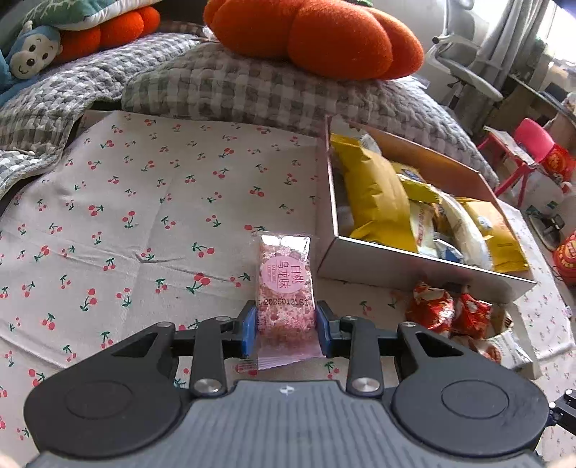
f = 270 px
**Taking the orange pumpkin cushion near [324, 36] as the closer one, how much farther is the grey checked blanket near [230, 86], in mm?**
44 millimetres

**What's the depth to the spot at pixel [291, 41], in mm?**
257 millimetres

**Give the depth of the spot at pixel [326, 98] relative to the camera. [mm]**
316 millimetres

